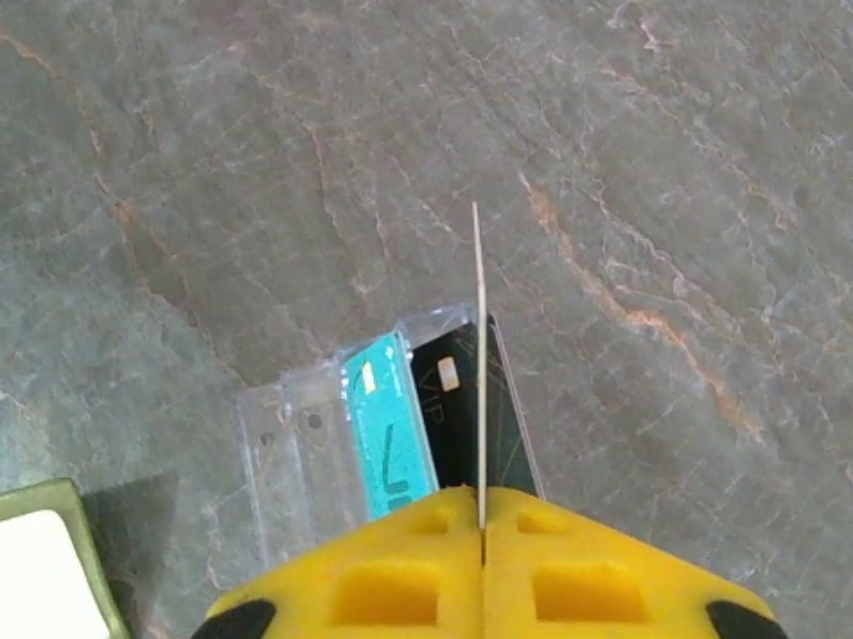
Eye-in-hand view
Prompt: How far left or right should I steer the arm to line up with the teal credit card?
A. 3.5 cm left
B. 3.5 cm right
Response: A

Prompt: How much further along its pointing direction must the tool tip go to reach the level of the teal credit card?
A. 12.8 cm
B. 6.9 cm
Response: A

